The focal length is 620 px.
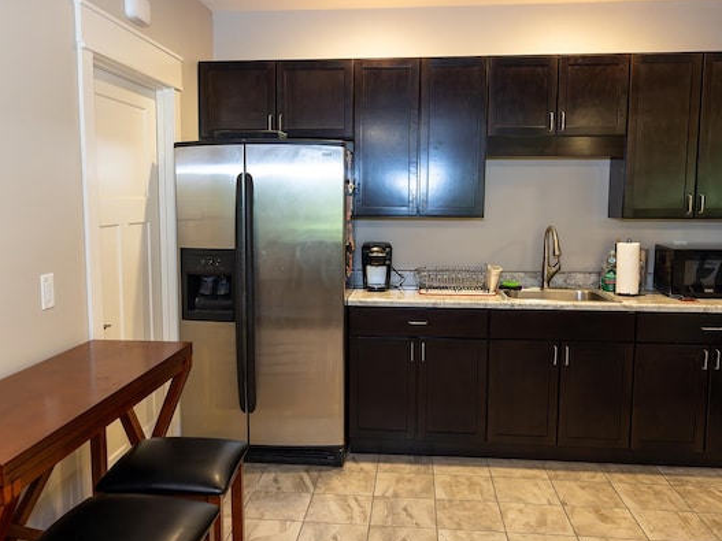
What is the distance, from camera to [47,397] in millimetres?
1773

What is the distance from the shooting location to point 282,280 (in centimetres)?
331

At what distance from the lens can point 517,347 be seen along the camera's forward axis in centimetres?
341

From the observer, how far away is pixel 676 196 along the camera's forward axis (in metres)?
3.47

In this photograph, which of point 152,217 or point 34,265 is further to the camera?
point 152,217

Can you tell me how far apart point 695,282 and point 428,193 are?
1.61 m

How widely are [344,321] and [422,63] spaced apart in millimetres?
1561

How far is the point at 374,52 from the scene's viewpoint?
383cm

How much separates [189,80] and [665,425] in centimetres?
333

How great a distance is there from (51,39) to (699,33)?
135 inches

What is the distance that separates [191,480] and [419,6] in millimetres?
3060

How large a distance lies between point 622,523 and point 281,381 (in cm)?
184

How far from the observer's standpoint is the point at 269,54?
3.92 m

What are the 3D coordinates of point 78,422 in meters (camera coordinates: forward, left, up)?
(1.61, 0.72, -0.39)

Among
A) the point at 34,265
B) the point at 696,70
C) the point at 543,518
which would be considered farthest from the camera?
the point at 696,70

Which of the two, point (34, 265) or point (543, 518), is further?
point (543, 518)

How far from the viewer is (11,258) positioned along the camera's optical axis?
2.10 metres

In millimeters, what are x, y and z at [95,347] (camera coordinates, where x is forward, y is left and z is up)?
(2395, 1017, -294)

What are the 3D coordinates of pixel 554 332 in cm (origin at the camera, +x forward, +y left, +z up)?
(338, -107, -34)

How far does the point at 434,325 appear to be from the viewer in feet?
11.3

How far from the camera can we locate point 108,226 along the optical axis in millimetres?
2899

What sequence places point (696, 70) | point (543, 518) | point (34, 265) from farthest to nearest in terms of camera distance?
point (696, 70) → point (543, 518) → point (34, 265)
